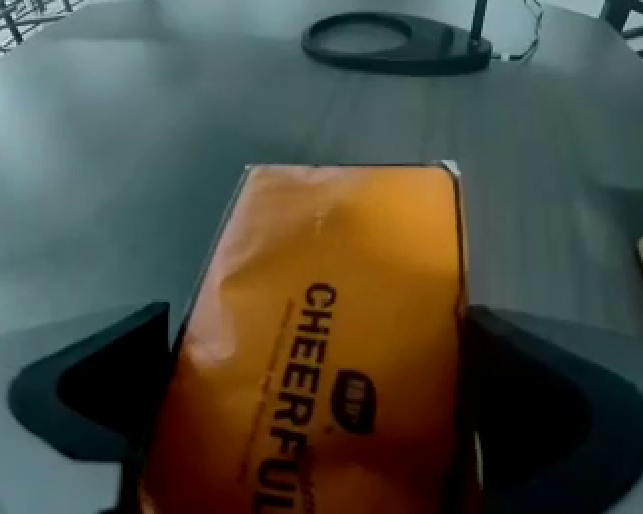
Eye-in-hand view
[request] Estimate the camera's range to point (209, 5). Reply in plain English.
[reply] 363 mm.
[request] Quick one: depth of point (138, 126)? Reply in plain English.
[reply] That's 222 mm.
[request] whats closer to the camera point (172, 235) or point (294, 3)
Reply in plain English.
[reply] It looks like point (172, 235) is nearer.
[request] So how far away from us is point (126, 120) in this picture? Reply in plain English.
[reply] 227 mm.
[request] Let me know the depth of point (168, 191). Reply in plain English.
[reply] That's 187 mm.
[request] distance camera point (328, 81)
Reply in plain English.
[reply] I'd estimate 240 mm.
